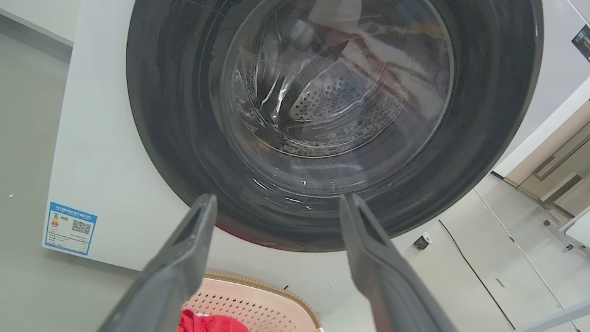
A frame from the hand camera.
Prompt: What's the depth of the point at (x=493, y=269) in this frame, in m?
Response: about 1.755 m

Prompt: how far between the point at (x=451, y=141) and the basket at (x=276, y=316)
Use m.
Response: about 0.411 m

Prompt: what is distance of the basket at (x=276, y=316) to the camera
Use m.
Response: about 0.545 m

